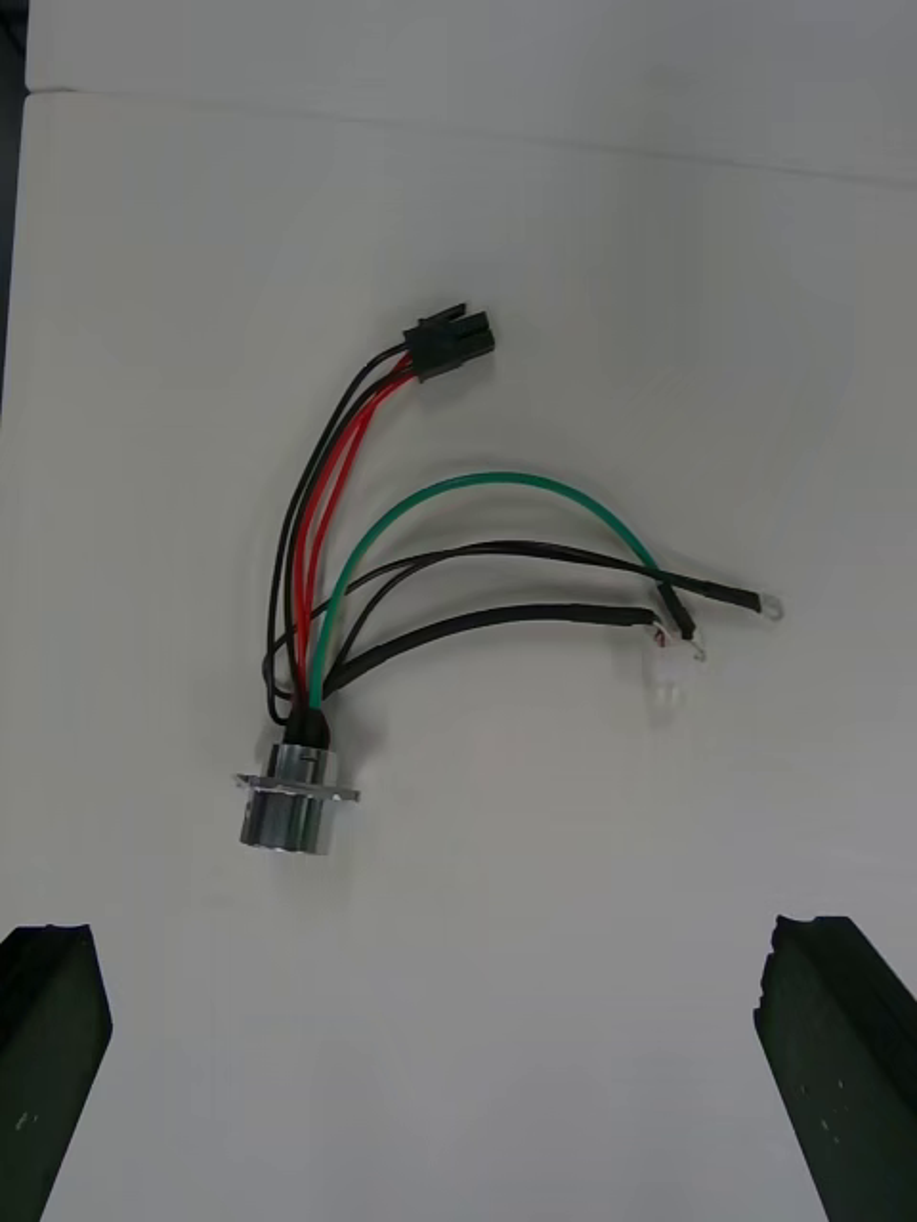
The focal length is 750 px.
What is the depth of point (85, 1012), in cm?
9.3
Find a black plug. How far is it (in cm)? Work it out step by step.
Position in the image: (449, 348)
Endpoints: (409, 355), (490, 324)
Apparent size = √((490 − 409)² + (355 − 324)²) = 87 px
Physical size ≈ 2.5 cm
Distance from the camera = focal length × physical size / apparent size = 750 × 2.5 / 87 = 21.6 cm
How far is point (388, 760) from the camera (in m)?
0.234
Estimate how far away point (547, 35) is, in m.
0.213
